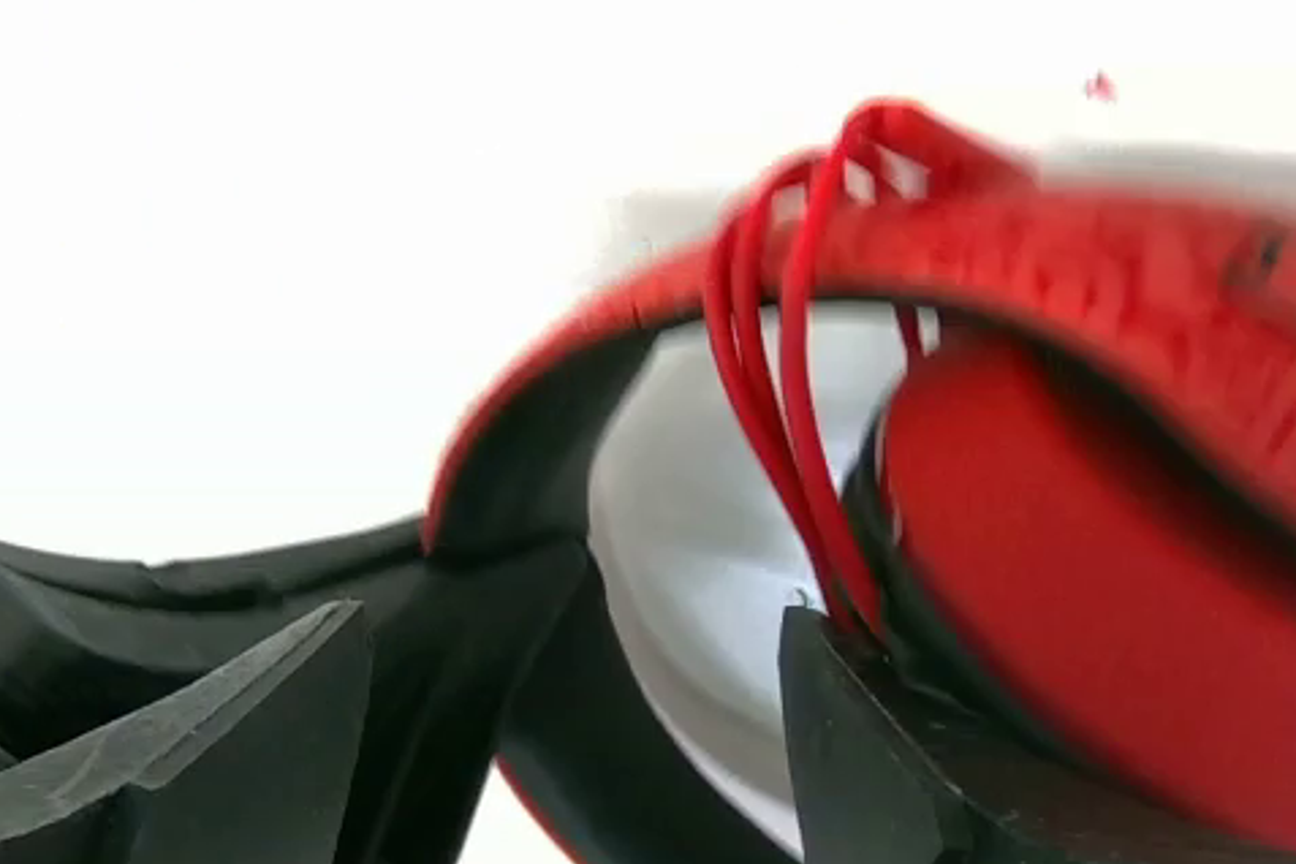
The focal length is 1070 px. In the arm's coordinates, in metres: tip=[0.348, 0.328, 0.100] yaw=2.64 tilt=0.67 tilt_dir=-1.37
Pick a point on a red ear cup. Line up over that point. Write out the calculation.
Red ear cup: pixel (1243, 680)
Going straight down, the gripper lands at: (768, 460)
Offset right in the image ≈ 0.080 m
Offset up in the image ≈ 0.016 m (as if seen from straight overhead; perspective puts the point's pixel below the landing spot)
Image right, in the arm's axes = (cos(yaw), sin(yaw)) = (cos(2.64), sin(2.64)) = (-0.877, 0.481)
Image up, in the arm's axes = (-sin(yaw), cos(yaw)) = (-0.481, -0.877)
Move = offset right × image right + offset up × image up = 0.080 × (-0.877, 0.481) + 0.016 × (-0.481, -0.877) = (-0.078, 0.024) m
New position = tip + move = (0.348, 0.328) + (-0.078, 0.024) = (0.270, 0.352) m
Distance to move = √((-0.078)² + 0.024²) = 0.082 m
Lined up already (within 0.02 m)? 0.082 ≥ 0.02, so no
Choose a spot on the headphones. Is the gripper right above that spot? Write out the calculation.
Headphones: pixel (1145, 509)
Going straight down, the gripper lands at: (768, 460)
Offset right in the image ≈ 0.069 m
Offset up in the image ≈ 0.031 m (as if seen from straight overhead; perspective puts the point's pixel below the landing spot)
Image right, in the arm's axes = (cos(yaw), sin(yaw)) = (cos(2.64), sin(2.64)) = (-0.877, 0.481)
Image up, in the arm's axes = (-sin(yaw), cos(yaw)) = (-0.481, -0.877)
Move = offset right × image right + offset up × image up = 0.069 × (-0.877, 0.481) + 0.031 × (-0.481, -0.877) = (-0.075, 0.006) m
New position = tip + move = (0.348, 0.328) + (-0.075, 0.006) = (0.273, 0.334) m
Distance to move = √((-0.075)² + 0.006²) = 0.075 m
Lined up (within 0.02 m)? 0.075 ≥ 0.02, so no
